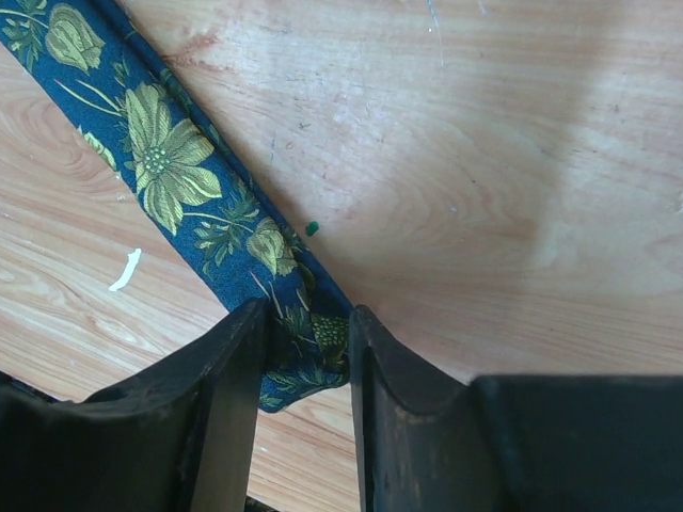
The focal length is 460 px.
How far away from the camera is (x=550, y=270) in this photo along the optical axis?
0.417ft

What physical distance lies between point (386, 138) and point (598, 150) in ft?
0.172

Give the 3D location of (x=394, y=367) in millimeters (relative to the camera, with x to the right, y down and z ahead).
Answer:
(10, 21, 89)

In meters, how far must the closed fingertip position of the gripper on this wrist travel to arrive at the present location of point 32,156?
0.137

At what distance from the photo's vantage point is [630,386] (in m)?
0.034

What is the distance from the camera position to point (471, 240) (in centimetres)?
13.2

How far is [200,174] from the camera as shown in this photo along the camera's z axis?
0.144 m

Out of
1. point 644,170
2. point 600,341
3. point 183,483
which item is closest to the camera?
point 183,483

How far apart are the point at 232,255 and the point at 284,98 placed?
52mm

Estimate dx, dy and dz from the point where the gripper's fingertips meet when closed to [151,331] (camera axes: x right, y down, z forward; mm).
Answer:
(-74, 17, 54)

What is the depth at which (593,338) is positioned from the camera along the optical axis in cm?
13.0

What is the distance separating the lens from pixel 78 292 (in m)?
0.213

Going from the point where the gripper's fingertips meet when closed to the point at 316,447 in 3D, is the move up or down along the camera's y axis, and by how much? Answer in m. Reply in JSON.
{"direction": "down", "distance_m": 0.064}

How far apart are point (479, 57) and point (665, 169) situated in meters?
0.050

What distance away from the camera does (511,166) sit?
4.72 inches

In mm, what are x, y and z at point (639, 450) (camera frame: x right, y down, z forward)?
(20, 13, 31)

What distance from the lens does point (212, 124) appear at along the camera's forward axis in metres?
0.147

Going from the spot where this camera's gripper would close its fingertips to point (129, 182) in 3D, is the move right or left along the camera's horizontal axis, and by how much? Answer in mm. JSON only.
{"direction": "left", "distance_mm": 61}

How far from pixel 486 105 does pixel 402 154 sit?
0.025m

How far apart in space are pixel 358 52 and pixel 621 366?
0.113 m

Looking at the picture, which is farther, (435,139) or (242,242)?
(242,242)

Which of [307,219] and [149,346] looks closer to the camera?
[307,219]

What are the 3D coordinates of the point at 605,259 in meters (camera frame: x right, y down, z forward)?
(0.068, 0.001, 0.121)

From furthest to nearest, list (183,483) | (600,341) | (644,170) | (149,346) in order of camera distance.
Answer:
(149,346), (600,341), (644,170), (183,483)

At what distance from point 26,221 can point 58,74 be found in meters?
0.090

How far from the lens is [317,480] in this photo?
0.201m

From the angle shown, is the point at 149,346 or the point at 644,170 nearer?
the point at 644,170
